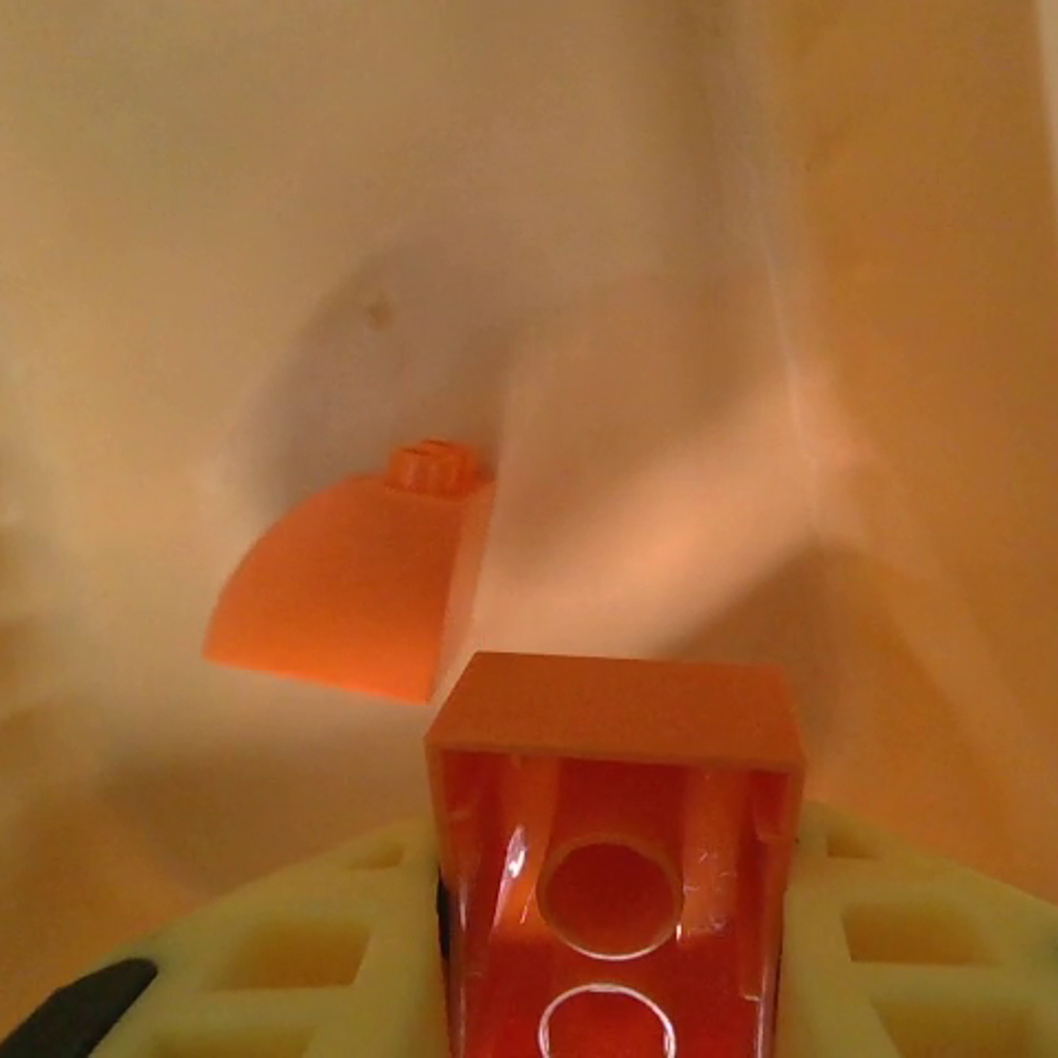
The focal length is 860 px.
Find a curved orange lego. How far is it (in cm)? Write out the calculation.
Position in the image: (358, 583)
Edges: (325, 687), (369, 475)
Apparent size = √((369 − 325)² + (687 − 475)²) = 217 px
Physical size ≈ 3.0 cm
Depth = focal length × physical size ÷ apparent size = 860 × 3.0 ÷ 217 = 11.9 cm
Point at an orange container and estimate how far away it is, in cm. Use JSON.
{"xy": [942, 331], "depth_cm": 10.5}
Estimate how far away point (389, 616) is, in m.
0.115
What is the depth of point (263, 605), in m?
0.116
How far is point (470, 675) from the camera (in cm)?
8.8
